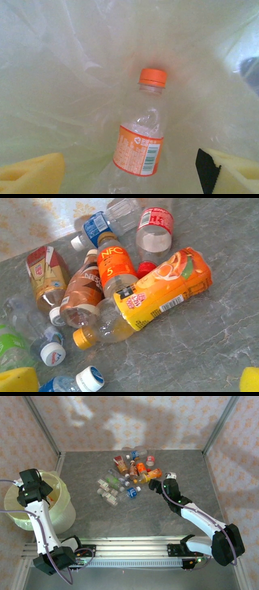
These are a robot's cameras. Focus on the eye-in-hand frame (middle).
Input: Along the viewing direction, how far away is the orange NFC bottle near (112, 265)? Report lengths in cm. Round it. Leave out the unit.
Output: 31
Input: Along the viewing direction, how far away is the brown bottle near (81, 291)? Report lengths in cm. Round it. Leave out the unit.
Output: 31
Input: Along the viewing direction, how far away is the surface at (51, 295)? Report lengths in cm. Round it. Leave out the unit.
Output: 34
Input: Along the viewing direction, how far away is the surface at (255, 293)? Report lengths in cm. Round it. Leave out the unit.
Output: 26
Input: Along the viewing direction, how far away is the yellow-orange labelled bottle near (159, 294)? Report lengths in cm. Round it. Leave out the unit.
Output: 26
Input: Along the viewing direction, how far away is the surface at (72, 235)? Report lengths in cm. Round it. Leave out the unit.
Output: 54
